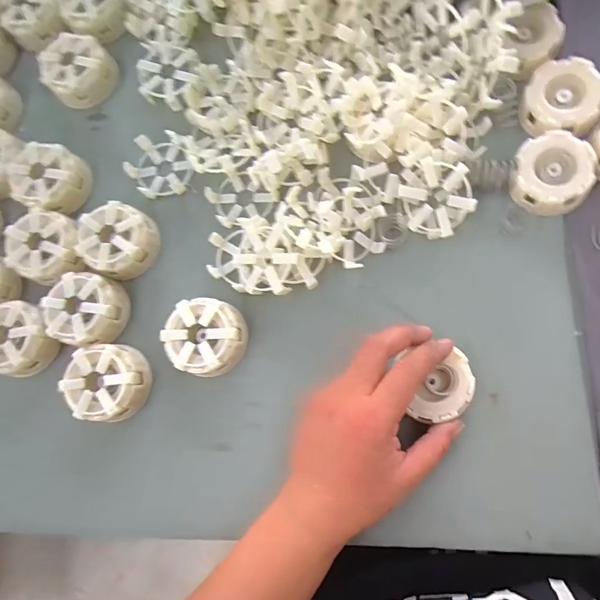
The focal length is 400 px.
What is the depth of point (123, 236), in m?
0.337
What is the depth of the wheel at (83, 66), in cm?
37.3
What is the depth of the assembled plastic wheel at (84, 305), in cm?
34.5
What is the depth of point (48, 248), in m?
0.339
